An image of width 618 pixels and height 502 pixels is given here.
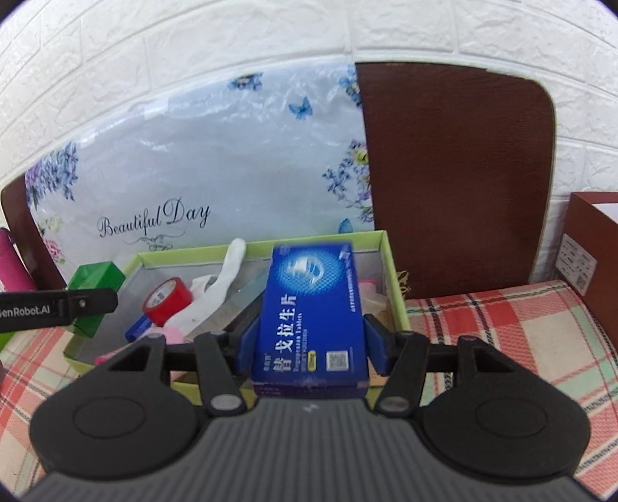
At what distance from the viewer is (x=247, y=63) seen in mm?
222

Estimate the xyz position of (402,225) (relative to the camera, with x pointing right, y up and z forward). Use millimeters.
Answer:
(90, 24, 269)

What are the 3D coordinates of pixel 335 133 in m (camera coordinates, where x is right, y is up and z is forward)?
(0.022, 0.099, 0.231)

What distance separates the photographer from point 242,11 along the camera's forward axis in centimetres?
19.3

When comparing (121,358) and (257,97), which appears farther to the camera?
(257,97)

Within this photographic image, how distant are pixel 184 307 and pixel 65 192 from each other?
0.838 feet

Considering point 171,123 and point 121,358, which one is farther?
point 171,123

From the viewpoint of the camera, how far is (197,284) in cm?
25.6

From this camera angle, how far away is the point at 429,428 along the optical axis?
46 mm

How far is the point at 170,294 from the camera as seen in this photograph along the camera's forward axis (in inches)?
8.64

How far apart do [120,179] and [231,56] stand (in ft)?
0.576

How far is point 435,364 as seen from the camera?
0.083 meters

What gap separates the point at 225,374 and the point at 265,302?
73 mm

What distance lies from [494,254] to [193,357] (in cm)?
31.2

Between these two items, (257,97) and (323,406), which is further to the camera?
(257,97)

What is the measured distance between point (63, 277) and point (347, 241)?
1.507 feet

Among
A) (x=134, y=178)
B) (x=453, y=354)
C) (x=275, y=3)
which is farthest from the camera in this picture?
(x=134, y=178)

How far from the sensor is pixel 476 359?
7.7 cm

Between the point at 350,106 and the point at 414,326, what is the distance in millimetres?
216

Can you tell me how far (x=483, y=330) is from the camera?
240 mm

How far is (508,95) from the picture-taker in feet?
0.632

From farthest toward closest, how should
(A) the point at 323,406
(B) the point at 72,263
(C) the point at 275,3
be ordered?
(B) the point at 72,263 → (C) the point at 275,3 → (A) the point at 323,406

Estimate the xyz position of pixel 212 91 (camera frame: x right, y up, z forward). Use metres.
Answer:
(-0.086, 0.141, 0.218)
